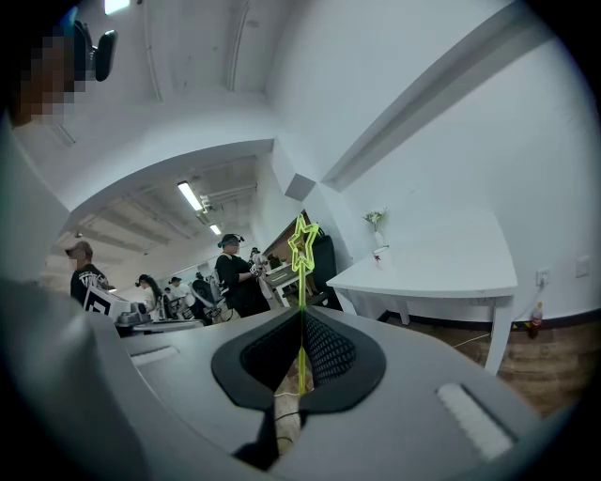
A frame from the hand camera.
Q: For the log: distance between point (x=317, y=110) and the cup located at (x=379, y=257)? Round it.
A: 112cm
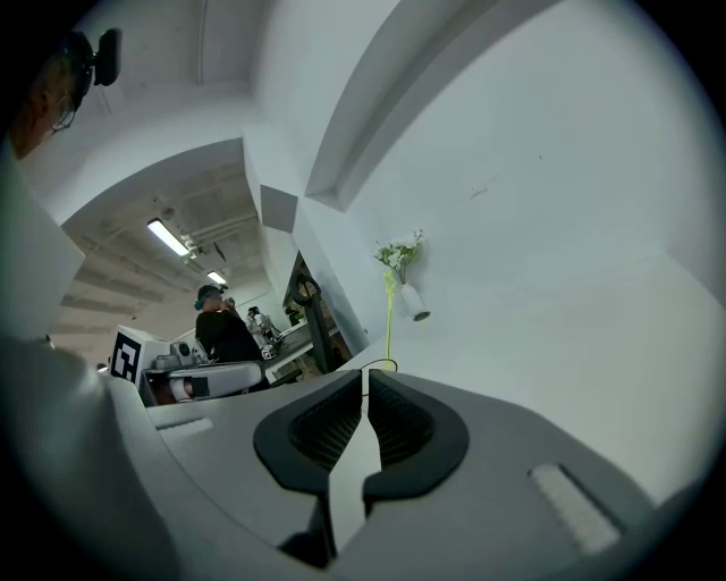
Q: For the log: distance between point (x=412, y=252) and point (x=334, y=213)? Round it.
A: 49cm
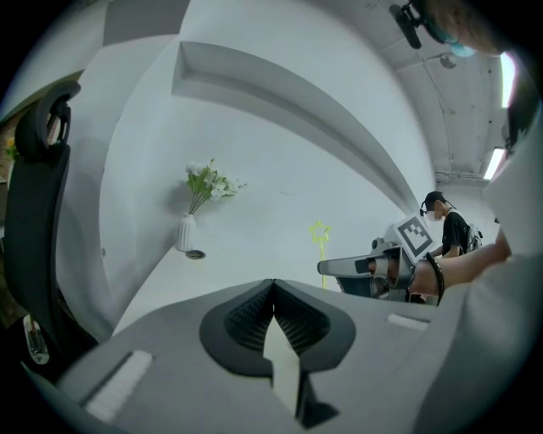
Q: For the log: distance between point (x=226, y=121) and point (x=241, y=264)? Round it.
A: 53cm
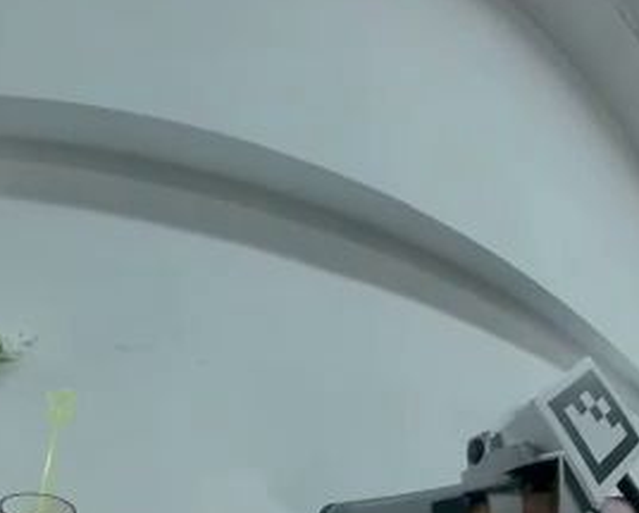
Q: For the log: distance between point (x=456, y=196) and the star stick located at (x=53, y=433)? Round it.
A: 110cm
